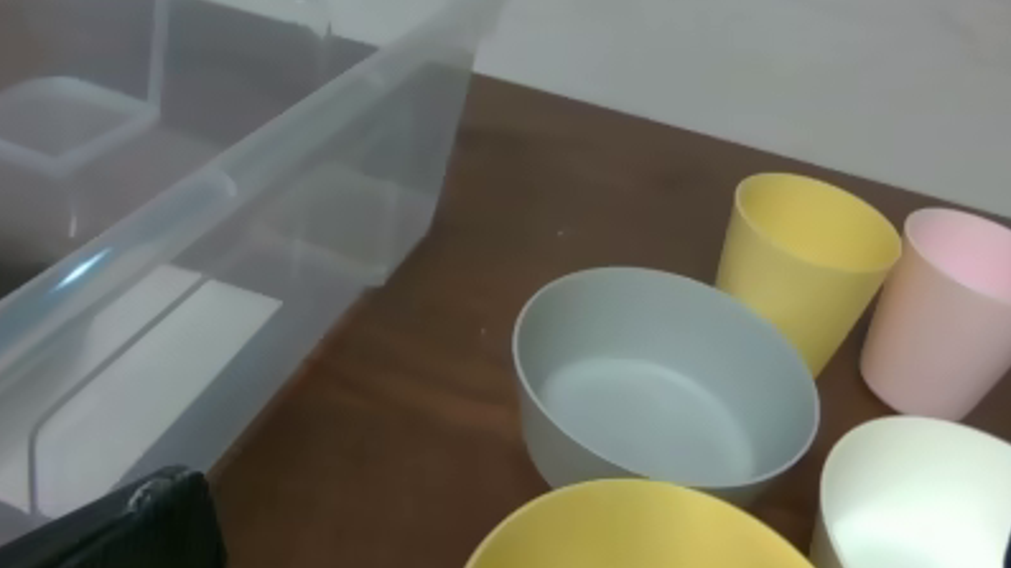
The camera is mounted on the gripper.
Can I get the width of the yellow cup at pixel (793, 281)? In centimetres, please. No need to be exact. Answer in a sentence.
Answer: The yellow cup at pixel (793, 281) is roughly 7 cm across.
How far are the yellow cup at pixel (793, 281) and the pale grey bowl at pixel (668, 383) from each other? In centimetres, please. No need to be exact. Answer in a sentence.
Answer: The real-world distance between the yellow cup at pixel (793, 281) and the pale grey bowl at pixel (668, 383) is approximately 7 cm.
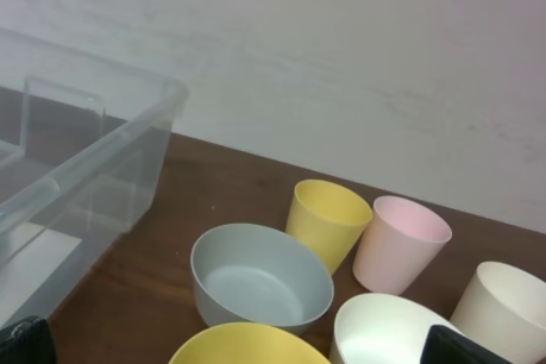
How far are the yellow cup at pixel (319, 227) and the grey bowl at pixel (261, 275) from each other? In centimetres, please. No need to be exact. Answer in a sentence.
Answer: The real-world distance between the yellow cup at pixel (319, 227) and the grey bowl at pixel (261, 275) is approximately 7 cm.
